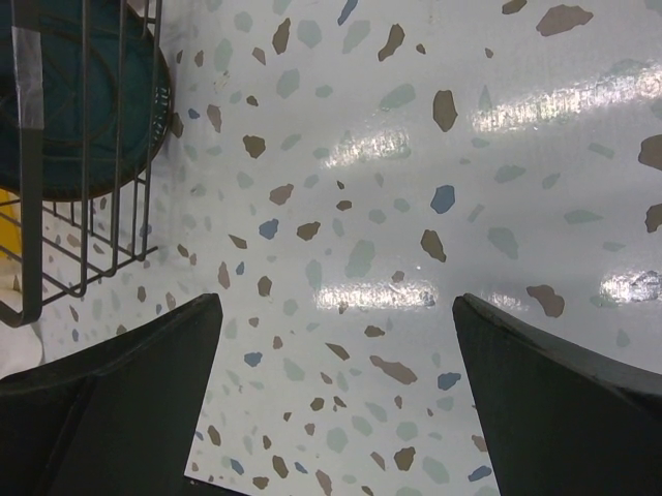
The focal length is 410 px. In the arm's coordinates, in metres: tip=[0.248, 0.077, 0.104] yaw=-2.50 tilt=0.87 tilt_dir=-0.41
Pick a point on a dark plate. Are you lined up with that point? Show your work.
Dark plate: at (65, 121)
Going straight down, the gripper lands at: (421, 264)
Gap right in the image ~ -0.206 m
Gap up in the image ~ 0.085 m
Image right, in the arm's axes = (cos(yaw), sin(yaw)) = (cos(-2.50), sin(-2.50)) = (-0.801, -0.598)
Image up, in the arm's axes = (-sin(yaw), cos(yaw)) = (0.598, -0.801)
Move = gap right * image right + gap up * image up = -0.206 * (-0.801, -0.598) + 0.085 * (0.598, -0.801) = (0.216, 0.055) m
Target = tip + move = (0.248, 0.077) + (0.216, 0.055) = (0.464, 0.132) m
Distance to move = sqrt(0.216**2 + 0.055**2) = 0.223 m
Lined up (within 0.02 m)? 0.223 >= 0.02, so no
